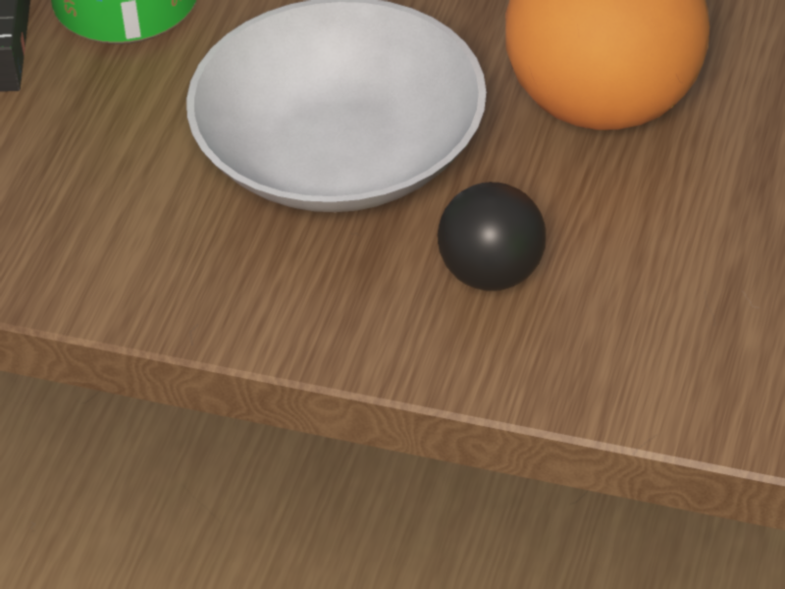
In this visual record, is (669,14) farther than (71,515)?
No

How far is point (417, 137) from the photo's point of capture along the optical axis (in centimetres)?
105.5

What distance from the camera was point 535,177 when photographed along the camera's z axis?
1.042 m

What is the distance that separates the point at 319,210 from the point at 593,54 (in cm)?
12.6

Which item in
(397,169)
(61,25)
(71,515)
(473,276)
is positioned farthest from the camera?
(71,515)

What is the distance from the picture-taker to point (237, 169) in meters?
1.030

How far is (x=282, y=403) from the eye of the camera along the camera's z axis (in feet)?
3.220

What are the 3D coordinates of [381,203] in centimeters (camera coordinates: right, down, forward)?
(-0.4, -3.6, 100.6)

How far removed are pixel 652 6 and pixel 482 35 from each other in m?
0.117

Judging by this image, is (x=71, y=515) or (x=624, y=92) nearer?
(x=624, y=92)

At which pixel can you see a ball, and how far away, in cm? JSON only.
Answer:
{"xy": [492, 236], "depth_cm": 96.9}

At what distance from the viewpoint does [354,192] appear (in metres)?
1.035

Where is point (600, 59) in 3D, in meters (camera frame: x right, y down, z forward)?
(0.083, -0.094, 1.006)

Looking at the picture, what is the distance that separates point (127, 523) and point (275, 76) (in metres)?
0.744

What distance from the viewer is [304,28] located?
107.5 cm

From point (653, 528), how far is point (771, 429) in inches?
31.49

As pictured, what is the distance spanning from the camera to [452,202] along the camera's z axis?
98.4 cm

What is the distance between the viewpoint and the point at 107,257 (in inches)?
40.19
